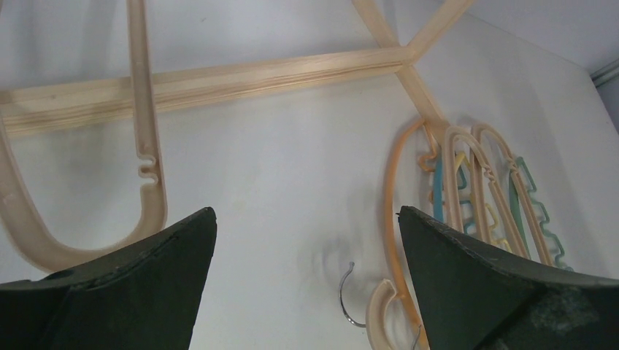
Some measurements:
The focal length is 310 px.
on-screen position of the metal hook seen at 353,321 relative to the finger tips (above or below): Below.
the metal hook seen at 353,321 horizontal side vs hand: Right.
